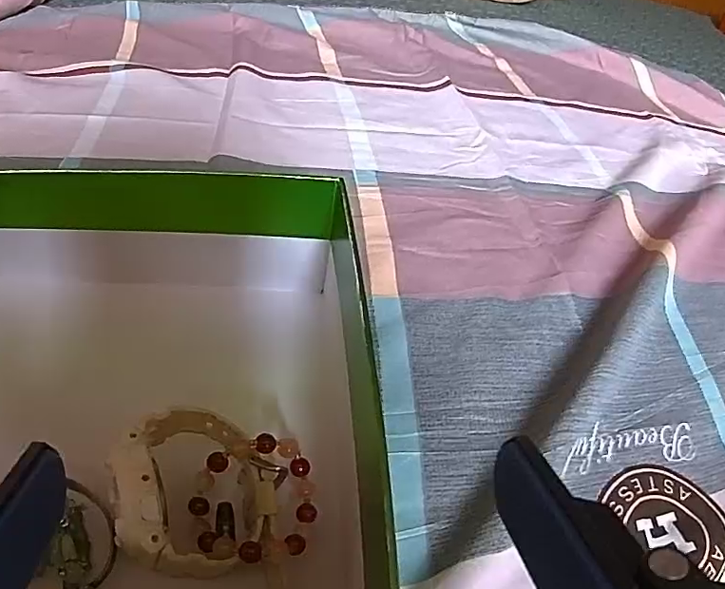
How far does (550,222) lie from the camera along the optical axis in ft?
1.282

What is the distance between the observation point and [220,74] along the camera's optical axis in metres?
0.488

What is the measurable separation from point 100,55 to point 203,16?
144mm

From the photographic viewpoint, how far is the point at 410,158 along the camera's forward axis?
0.422 meters

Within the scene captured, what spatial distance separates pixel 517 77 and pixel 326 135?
0.905 ft

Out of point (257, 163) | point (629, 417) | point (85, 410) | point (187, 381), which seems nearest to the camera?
point (85, 410)

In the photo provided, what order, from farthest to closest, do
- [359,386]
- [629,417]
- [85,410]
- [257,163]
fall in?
[257,163]
[629,417]
[85,410]
[359,386]

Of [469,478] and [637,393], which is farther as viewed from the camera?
[637,393]

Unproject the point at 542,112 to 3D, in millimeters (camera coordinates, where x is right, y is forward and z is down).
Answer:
(177, 529, -173)

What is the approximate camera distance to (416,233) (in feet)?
1.175

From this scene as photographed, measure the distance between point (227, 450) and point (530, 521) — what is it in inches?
5.62

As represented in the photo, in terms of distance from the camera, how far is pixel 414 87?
1.701 feet

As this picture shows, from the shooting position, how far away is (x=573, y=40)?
64.8 centimetres

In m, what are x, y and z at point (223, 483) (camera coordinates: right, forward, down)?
(-0.050, 0.204, 0.070)

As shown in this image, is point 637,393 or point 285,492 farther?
point 637,393

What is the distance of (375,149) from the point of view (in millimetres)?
426

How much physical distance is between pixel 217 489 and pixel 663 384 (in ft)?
0.808

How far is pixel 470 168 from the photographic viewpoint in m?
0.425

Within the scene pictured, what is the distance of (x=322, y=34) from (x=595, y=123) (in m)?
0.297

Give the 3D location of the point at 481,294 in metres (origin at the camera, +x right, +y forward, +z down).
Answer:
(0.067, 0.328, 0.000)

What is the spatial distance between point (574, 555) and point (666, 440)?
0.238 metres

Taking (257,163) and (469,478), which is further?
(257,163)

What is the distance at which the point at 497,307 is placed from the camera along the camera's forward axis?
32.2 centimetres
